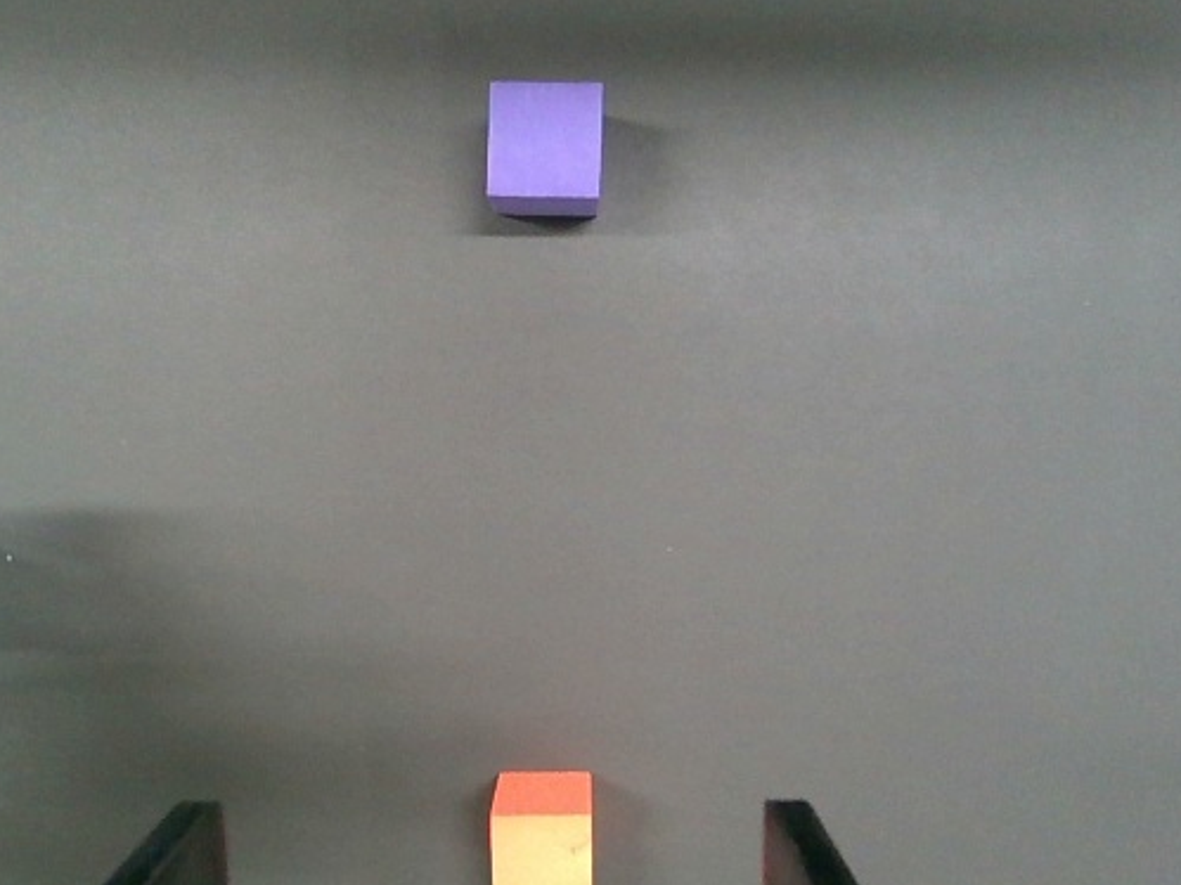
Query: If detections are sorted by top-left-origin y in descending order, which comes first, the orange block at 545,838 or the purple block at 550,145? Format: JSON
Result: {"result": "the orange block"}
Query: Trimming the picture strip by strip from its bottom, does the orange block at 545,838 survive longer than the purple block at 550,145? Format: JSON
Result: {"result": "no"}
